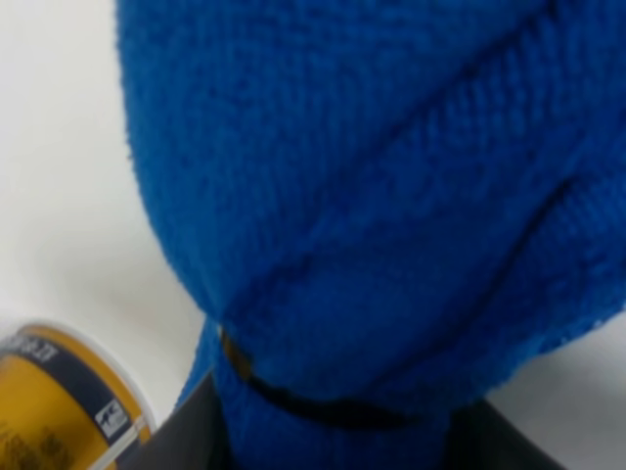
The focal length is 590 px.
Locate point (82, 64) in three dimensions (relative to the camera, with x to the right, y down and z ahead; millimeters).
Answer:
(-64, -47, 165)

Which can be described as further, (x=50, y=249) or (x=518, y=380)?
(x=50, y=249)

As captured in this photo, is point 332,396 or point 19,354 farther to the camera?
point 19,354

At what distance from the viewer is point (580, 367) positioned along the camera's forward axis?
11.1 centimetres

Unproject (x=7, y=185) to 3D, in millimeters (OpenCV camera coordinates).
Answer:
(-102, -17, 200)

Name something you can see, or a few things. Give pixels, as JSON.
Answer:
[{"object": "blue fleece", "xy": [362, 196]}]

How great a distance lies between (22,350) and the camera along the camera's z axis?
0.199 meters

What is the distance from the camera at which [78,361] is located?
19.9cm

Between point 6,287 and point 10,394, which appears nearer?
point 10,394

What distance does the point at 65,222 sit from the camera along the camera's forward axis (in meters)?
0.192

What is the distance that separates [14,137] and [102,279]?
0.173 ft

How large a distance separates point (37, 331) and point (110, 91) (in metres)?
0.095

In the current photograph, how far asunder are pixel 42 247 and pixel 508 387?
158 millimetres

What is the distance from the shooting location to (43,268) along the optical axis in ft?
0.681

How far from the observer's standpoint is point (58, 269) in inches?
8.00

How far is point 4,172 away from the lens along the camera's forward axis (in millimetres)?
199

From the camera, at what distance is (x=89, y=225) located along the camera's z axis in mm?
187
